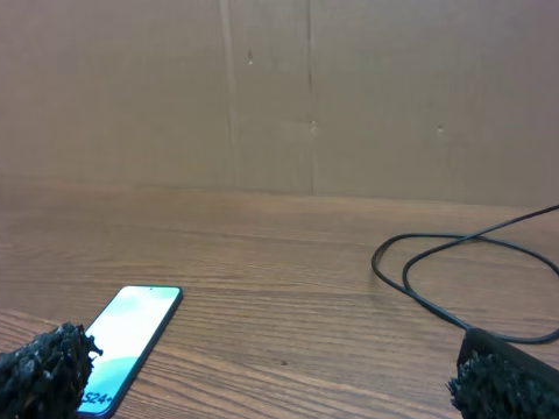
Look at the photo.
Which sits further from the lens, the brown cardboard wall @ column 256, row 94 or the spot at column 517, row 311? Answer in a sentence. Checking the spot at column 517, row 311 against the brown cardboard wall @ column 256, row 94, the farther from the camera turns out to be the brown cardboard wall @ column 256, row 94.
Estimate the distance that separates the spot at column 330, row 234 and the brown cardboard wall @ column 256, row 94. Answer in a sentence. As the crow flies, the spot at column 330, row 234 to the brown cardboard wall @ column 256, row 94 is 26.7 centimetres.
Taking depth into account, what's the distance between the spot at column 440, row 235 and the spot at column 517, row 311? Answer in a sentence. A string stretched from the spot at column 440, row 235 to the spot at column 517, row 311 would measure 15.1 centimetres.
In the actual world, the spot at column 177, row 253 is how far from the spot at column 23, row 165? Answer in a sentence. Between the spot at column 177, row 253 and the spot at column 23, row 165, the distance is 59.8 centimetres.
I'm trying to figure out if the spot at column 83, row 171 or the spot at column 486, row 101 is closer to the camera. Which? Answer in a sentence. Measured from the camera, the closer of the spot at column 83, row 171 and the spot at column 486, row 101 is the spot at column 486, row 101.
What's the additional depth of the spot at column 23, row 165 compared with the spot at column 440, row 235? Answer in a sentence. Along the optical axis, the spot at column 23, row 165 lies beyond the spot at column 440, row 235 by 36.7 centimetres.
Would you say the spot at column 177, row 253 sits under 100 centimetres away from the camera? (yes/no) Yes.
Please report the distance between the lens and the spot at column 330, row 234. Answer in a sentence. The estimated depth of the spot at column 330, row 234 from the camera is 52.4 centimetres.
